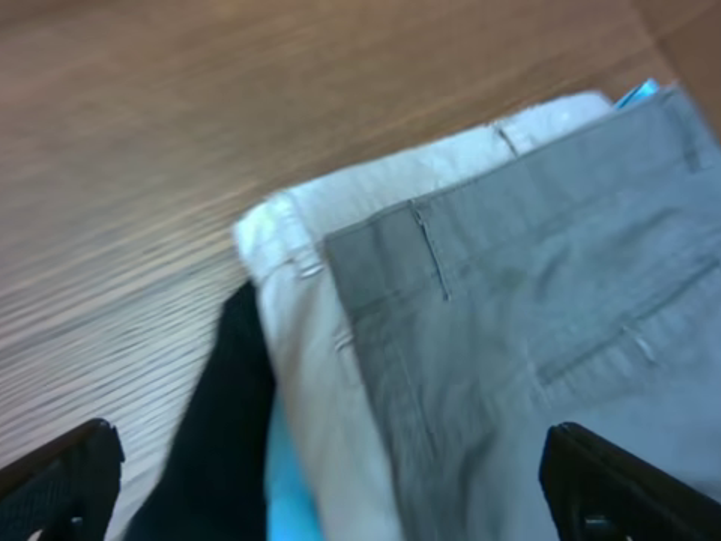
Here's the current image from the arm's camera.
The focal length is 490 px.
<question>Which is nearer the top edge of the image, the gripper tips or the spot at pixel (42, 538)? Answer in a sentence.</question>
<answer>The gripper tips are closer to the top edge than the spot at pixel (42, 538).</answer>
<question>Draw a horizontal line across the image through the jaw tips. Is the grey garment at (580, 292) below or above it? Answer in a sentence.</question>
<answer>The grey garment at (580, 292) appears above the jaw tips in the image.</answer>
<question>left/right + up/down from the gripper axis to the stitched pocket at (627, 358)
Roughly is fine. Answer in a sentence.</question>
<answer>Aligning the claw with the stitched pocket at (627, 358) in the tool frame takes 15 centimeters to the right and 7 centimeters down.</answer>
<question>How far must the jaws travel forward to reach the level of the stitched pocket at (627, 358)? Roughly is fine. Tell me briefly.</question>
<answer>13 centimeters in the pointing direction.</answer>
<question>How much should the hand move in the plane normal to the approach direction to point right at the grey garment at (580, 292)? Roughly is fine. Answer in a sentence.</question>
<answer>To center the grey garment at (580, 292) on the tool axis, the gripper moves 12 centimeters to the right and 4 centimeters down.</answer>
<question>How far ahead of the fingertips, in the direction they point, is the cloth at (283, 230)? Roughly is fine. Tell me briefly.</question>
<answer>Something like 17 centimeters.</answer>
